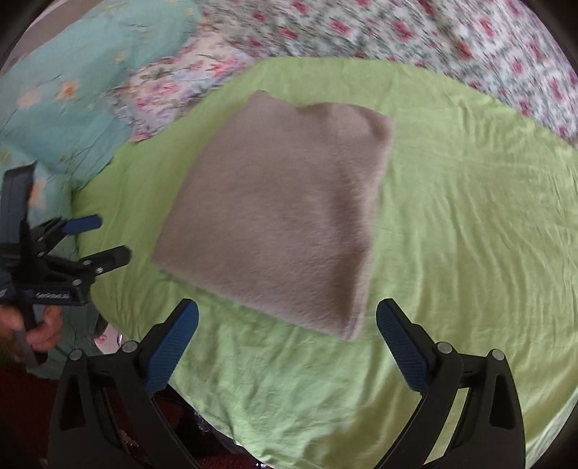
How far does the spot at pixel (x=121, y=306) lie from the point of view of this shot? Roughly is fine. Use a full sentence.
From where the picture was taken, the spot at pixel (x=121, y=306) is about 10 inches away.
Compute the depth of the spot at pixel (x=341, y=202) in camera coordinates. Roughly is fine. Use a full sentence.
The estimated depth of the spot at pixel (x=341, y=202) from the camera is 7 inches.
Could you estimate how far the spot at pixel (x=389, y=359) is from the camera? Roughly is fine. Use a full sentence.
The range from the camera to the spot at pixel (x=389, y=359) is 6 inches.
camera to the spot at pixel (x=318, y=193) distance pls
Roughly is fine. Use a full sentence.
The spot at pixel (x=318, y=193) is at a depth of 8 inches.
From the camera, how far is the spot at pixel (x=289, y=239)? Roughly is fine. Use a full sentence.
The depth of the spot at pixel (x=289, y=239) is 7 inches.
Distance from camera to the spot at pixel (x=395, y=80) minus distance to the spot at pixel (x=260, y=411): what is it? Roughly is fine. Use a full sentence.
The camera's distance to the spot at pixel (x=395, y=80) is greater than its distance to the spot at pixel (x=260, y=411) by 6 inches.
